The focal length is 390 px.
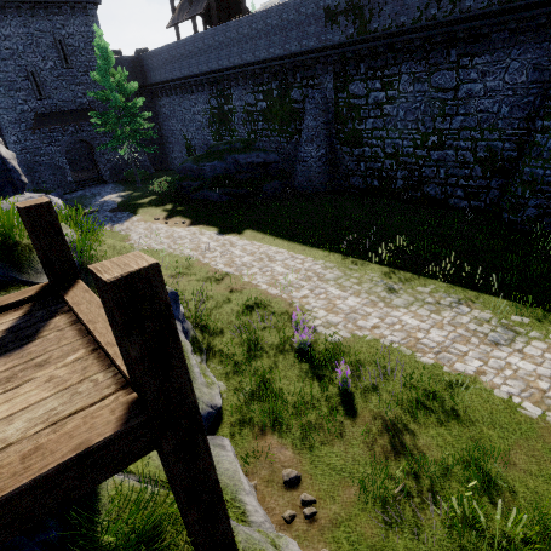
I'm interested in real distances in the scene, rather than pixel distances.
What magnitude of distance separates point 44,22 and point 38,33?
0.99m

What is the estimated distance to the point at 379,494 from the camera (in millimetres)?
5871

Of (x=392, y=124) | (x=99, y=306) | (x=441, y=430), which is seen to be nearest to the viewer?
(x=99, y=306)

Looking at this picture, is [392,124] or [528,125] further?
[392,124]

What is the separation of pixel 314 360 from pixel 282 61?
861 inches

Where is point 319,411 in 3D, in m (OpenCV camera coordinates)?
(0.89, 2.79, 7.75)

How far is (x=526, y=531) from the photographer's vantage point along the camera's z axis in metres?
5.28

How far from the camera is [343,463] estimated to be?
658 centimetres

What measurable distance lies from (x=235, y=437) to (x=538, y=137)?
15.6 metres

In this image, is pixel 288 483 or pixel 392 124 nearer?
pixel 288 483

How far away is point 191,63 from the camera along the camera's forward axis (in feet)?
107

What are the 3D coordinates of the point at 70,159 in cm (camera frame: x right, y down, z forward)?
(-2205, -1238, 4253)

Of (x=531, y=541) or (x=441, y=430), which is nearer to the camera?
(x=531, y=541)

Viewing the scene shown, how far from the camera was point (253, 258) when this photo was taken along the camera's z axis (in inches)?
621

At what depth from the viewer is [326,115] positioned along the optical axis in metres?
24.0

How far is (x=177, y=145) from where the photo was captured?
40551 millimetres

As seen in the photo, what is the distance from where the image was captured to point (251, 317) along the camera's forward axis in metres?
11.4

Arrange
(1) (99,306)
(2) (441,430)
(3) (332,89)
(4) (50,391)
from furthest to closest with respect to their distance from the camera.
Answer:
1. (3) (332,89)
2. (2) (441,430)
3. (1) (99,306)
4. (4) (50,391)

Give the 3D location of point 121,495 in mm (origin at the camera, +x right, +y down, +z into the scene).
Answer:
(-1641, 2358, 3957)

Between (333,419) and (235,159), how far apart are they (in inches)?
841

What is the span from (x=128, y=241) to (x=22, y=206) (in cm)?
1595

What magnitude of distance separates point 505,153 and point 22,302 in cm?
1899

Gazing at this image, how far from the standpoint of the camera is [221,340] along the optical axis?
1044 centimetres
